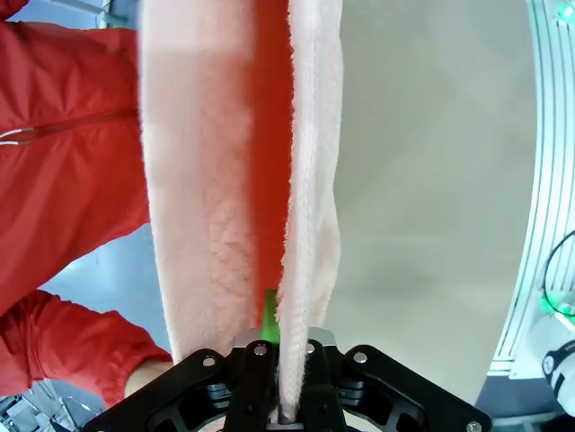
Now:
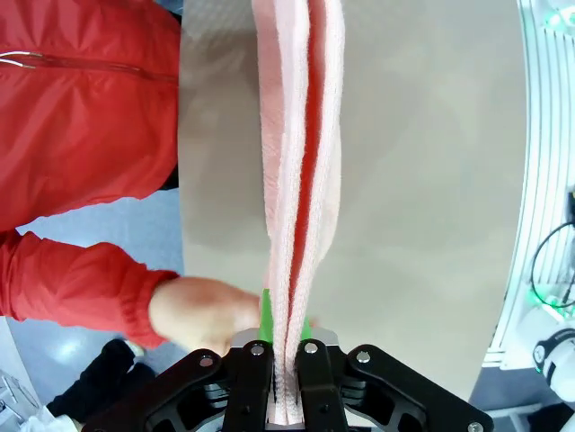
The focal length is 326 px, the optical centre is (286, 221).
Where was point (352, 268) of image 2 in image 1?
[351, 270]
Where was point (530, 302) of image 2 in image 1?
[542, 310]
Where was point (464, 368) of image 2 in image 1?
[467, 377]
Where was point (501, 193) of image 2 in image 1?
[509, 195]
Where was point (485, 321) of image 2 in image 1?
[491, 329]
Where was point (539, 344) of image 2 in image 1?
[549, 354]
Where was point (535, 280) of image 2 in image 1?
[547, 287]
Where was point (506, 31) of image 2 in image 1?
[512, 22]
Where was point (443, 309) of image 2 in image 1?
[446, 315]
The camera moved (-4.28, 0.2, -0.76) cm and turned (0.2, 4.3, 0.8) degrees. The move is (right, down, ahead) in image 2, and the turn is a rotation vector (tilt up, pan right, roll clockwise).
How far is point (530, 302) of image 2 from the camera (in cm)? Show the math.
Match in image 1: (542, 310)
Lens distortion: too large to triangulate
Estimated depth ≈ 60.9 cm
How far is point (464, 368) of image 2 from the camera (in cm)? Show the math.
Match in image 1: (467, 377)
Lens distortion: too large to triangulate
Estimated depth ≈ 53.4 cm
